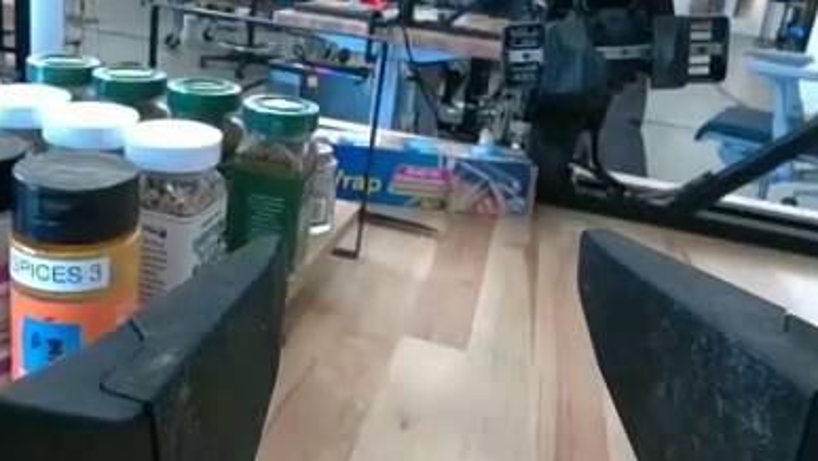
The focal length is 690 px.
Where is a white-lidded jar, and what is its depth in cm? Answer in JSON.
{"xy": [85, 125], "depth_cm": 31.7}
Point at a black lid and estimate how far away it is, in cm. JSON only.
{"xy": [77, 187], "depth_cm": 23.7}
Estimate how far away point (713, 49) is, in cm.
55.5
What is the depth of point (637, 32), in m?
0.567
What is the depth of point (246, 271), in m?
0.087
